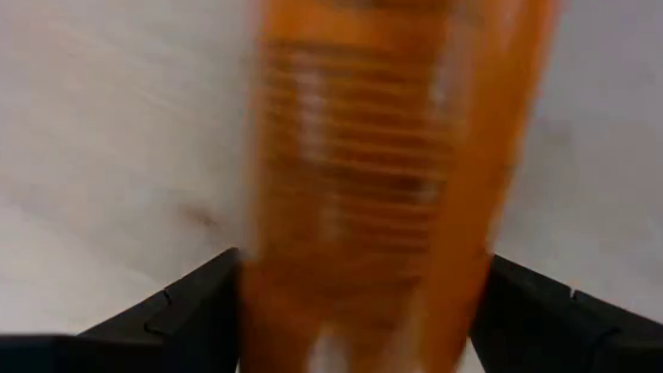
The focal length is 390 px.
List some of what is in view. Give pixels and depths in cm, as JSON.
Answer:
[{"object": "orange sealant tube", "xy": [386, 153], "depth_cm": 8.2}]

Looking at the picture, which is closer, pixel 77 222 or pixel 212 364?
pixel 212 364

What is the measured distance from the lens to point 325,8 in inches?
3.07

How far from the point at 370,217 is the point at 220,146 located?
0.05m

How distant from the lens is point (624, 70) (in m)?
0.10

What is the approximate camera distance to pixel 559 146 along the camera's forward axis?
109 millimetres

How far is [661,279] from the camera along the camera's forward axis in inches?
4.86

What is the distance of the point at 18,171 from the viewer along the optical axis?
11.0 cm

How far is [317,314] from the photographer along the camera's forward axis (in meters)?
0.09

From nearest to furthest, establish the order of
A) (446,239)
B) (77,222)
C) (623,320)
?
(623,320) < (446,239) < (77,222)

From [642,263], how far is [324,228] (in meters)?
0.10

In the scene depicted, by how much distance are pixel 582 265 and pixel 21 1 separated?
0.576ft

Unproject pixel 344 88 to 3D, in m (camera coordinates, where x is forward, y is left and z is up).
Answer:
(0.080, -0.003, 0.020)

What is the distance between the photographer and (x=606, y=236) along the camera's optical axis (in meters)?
0.12

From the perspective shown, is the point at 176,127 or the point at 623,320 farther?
the point at 176,127

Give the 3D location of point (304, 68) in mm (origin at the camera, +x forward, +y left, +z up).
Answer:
(81, 6, 25)

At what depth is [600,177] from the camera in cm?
11.2

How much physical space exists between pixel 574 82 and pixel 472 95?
0.04 metres
